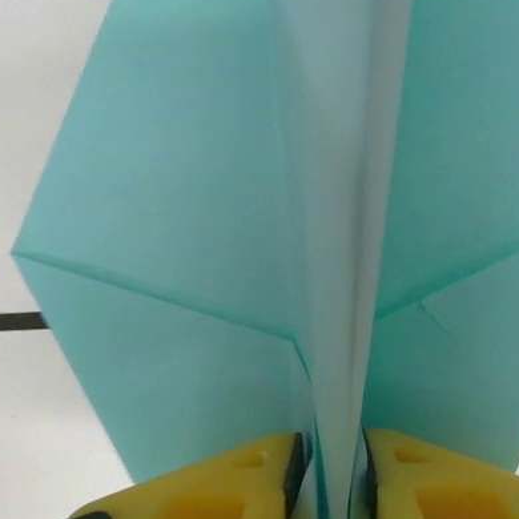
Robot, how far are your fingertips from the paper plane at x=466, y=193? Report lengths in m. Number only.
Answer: 0.057
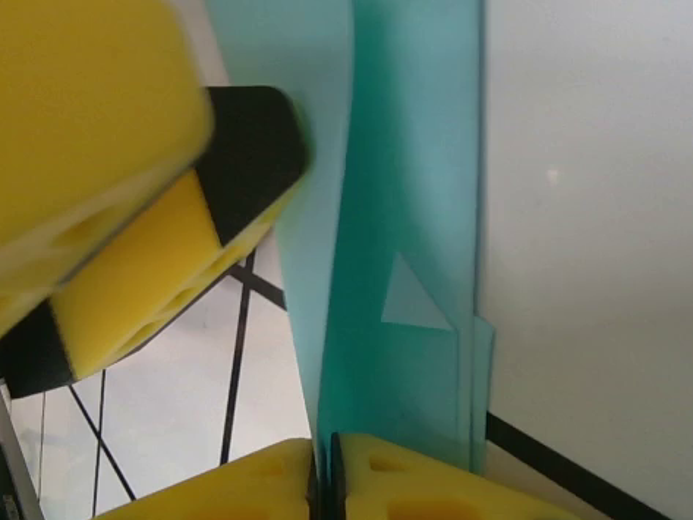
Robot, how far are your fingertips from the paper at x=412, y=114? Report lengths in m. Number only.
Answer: 0.058
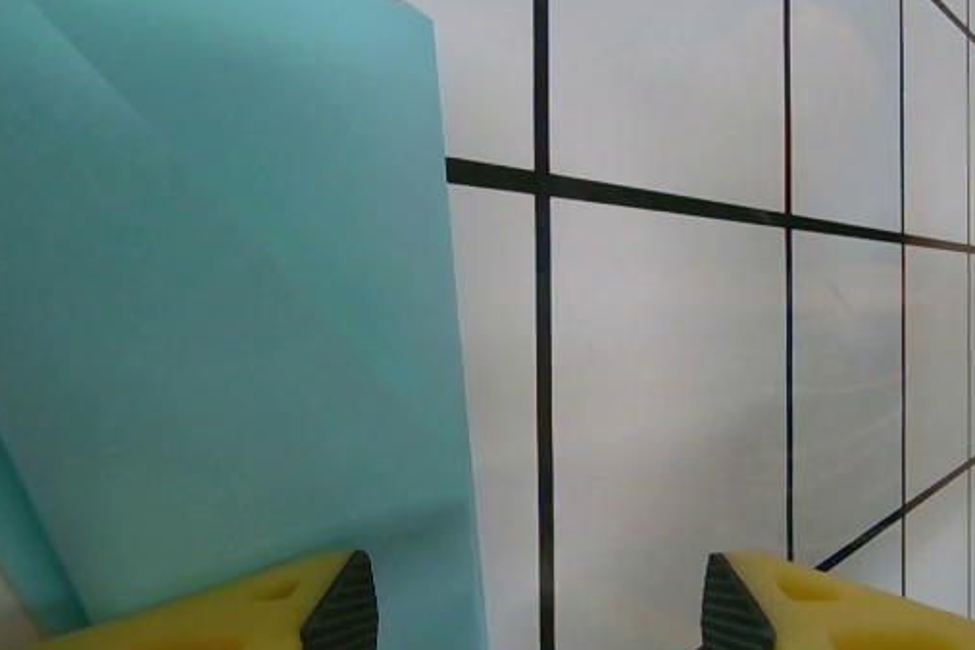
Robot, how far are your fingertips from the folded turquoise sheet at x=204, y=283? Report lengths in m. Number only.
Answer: 0.054
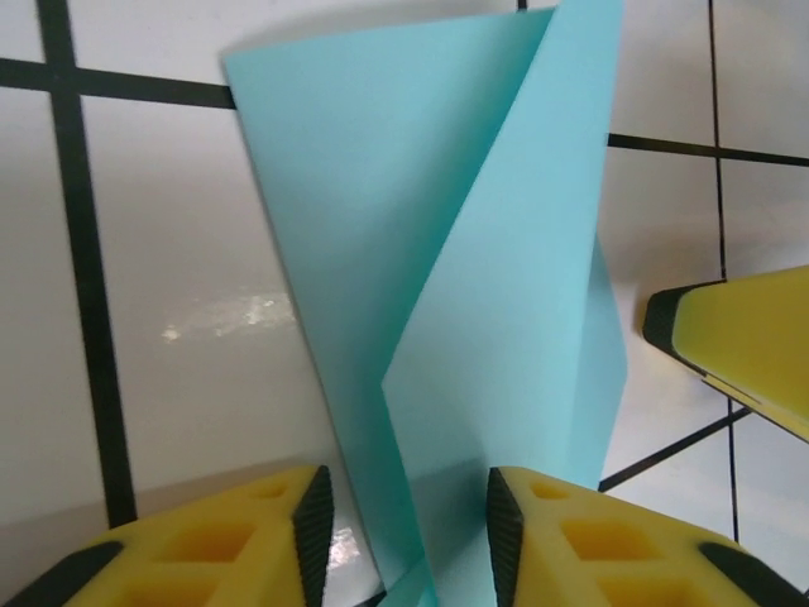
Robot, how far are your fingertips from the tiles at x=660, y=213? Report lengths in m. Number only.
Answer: 0.124
